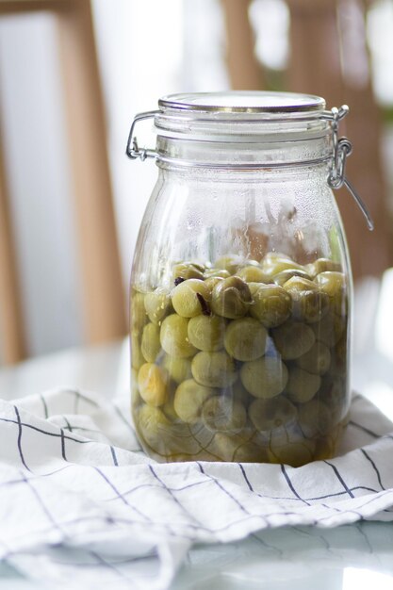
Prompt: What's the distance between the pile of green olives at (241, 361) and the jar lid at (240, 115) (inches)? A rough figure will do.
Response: 5in

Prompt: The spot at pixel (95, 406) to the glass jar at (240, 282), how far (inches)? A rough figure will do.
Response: 7in

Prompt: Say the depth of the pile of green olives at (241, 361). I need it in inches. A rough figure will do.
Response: 28in

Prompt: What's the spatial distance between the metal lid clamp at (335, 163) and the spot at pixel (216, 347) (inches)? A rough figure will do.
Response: 5in

